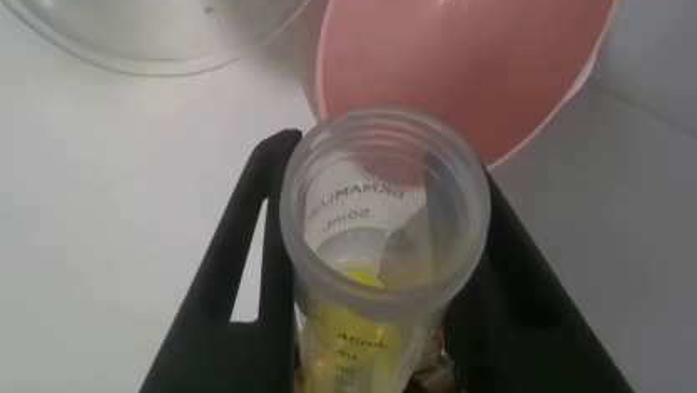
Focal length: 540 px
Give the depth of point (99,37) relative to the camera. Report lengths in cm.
Point (99,37) sits about 20.9 centimeters away.

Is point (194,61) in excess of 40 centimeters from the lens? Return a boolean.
False

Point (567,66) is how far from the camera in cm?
It's about 26.5 centimeters away.

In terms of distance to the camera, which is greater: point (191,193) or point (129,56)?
Point (191,193) is further.

